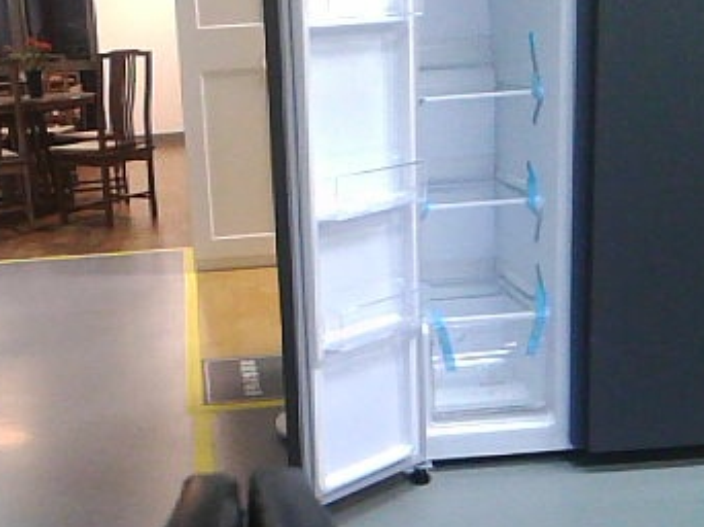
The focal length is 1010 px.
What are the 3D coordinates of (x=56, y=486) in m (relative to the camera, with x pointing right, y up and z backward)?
(-0.700, -0.532, -2.352)

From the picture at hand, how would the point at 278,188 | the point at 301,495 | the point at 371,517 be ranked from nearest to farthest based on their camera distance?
1. the point at 301,495
2. the point at 278,188
3. the point at 371,517

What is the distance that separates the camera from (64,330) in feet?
12.214

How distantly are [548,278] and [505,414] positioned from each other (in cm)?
34.0

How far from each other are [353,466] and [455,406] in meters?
0.384

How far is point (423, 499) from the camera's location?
2.257m

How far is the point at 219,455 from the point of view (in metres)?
2.504

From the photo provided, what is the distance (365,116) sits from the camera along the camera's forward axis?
2.059 meters

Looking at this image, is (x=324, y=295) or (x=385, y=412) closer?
(x=324, y=295)

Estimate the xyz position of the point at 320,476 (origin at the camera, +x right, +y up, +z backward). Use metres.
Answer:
(-0.065, -0.438, -2.081)

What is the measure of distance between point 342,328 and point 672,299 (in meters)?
0.760

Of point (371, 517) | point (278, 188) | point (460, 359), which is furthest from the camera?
point (460, 359)

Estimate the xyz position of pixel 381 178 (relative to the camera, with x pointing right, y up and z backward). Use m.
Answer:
(0.060, 0.175, -2.107)

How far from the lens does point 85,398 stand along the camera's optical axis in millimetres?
2973

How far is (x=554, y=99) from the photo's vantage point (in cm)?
232.2

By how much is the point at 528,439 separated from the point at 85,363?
5.111 feet

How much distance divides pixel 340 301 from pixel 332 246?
119mm

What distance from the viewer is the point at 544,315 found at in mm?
2436

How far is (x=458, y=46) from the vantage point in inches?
107.50

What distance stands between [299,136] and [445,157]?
2.898 ft

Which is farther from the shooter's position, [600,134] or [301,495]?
[600,134]

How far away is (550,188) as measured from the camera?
238.9 cm
